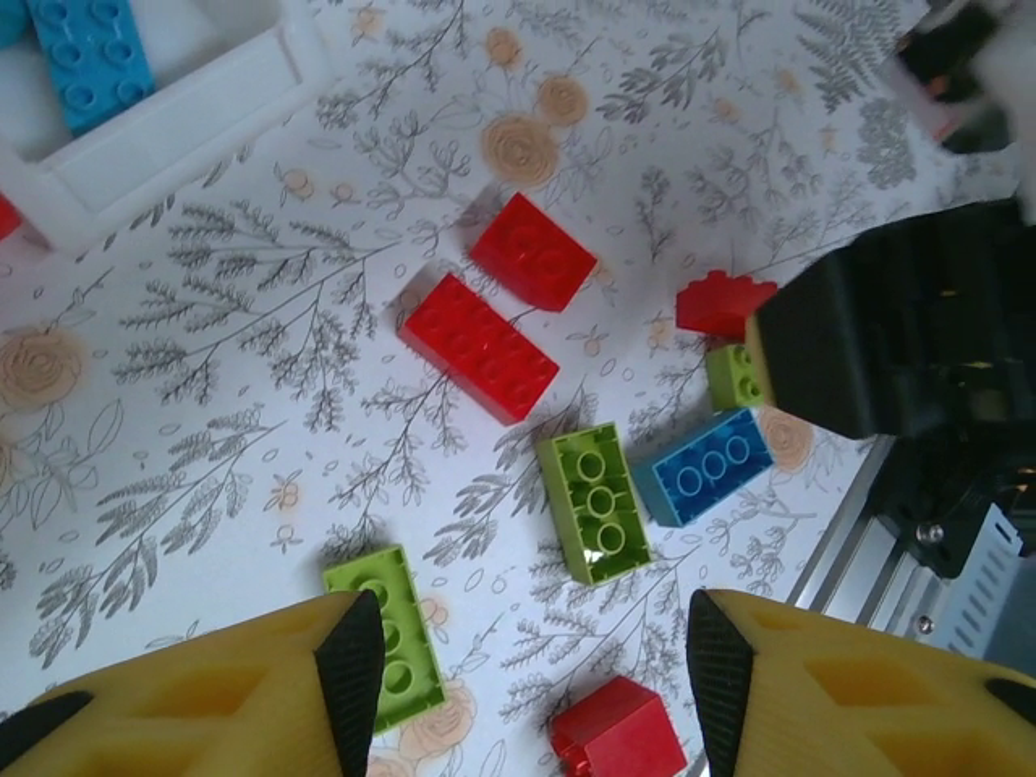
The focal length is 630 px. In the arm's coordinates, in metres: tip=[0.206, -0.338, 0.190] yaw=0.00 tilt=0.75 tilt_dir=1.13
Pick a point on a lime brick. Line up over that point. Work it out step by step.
Lime brick: at (593, 504)
Where the gripper would land: (377, 565)
Offset right in the picture ≈ 0.093 m
Offset up in the picture ≈ 0.023 m
Picture right, in the arm's axes = (cos(yaw), sin(yaw)) = (cos(0.00), sin(0.00)) = (1.000, 0.000)
Picture up, in the arm's axes = (-sin(yaw), cos(yaw)) = (0.000, 1.000)
Move = offset right × picture right + offset up × picture up = 0.093 × (1.000, 0.000) + 0.023 × (0.000, 1.000) = (0.093, 0.023) m
Target = tip + move = (0.206, -0.338) + (0.093, 0.023) = (0.299, -0.315) m
Distance to move = √(0.093² + 0.023²) = 0.096 m
Already lined up (within 0.02 m)? 0.096 ≥ 0.02, so no
